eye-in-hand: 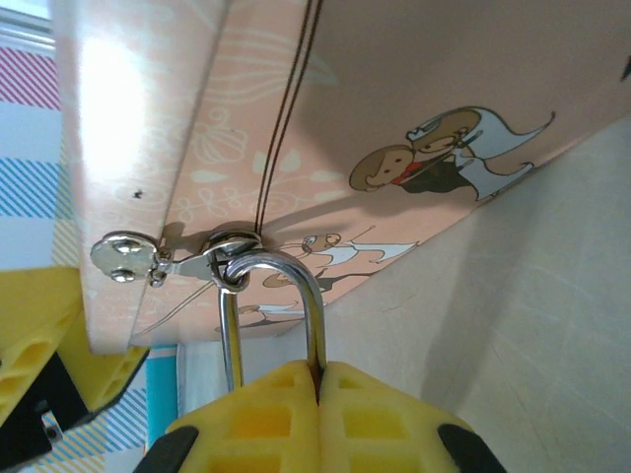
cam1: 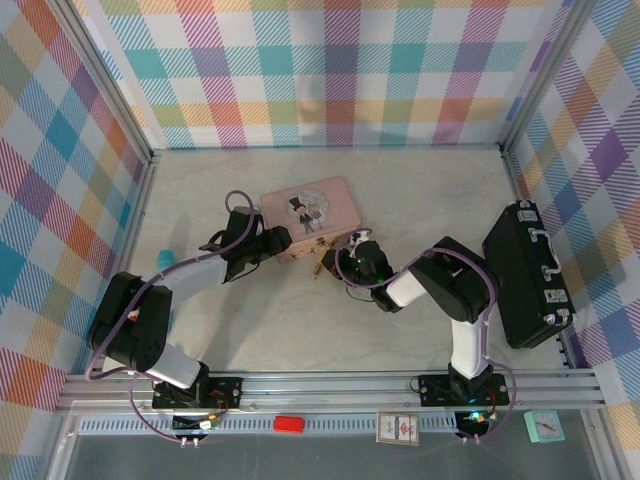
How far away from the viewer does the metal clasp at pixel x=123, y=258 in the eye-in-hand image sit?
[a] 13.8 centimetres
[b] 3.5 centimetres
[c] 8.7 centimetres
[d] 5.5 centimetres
c

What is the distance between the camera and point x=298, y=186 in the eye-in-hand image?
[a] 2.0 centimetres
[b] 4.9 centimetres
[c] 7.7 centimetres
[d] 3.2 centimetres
c

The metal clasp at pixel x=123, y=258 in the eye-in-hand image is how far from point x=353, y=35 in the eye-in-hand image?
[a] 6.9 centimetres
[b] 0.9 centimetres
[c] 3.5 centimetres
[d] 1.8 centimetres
a

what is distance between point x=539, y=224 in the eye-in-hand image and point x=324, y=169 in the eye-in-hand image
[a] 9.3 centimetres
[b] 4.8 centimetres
b

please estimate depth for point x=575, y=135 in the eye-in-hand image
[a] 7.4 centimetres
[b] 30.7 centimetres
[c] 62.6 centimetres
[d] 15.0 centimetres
a

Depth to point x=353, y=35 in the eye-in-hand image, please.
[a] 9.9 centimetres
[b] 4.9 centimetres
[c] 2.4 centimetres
b

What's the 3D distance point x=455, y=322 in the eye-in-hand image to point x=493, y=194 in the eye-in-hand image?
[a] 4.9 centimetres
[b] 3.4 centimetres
b

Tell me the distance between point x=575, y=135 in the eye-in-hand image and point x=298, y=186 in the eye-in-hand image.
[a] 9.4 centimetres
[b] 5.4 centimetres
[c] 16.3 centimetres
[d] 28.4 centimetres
b

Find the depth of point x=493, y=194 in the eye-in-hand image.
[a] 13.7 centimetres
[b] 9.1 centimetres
b

